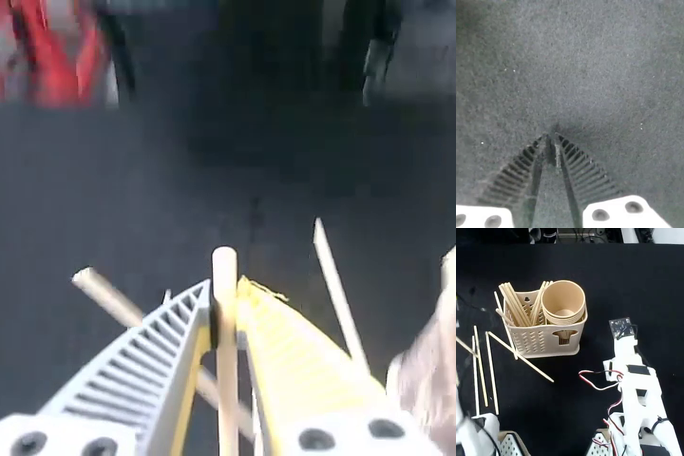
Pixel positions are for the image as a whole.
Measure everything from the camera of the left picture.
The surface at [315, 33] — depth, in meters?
It's roughly 0.544 m from the lens.
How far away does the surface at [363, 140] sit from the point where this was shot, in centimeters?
Roughly 44.9 cm.
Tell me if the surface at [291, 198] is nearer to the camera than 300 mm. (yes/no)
No
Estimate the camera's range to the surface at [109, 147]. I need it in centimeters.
I'd say 50.0 cm.
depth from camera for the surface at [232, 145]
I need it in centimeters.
47.3 cm, roughly.
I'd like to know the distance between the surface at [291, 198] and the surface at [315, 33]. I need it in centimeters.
It's about 25.1 cm.
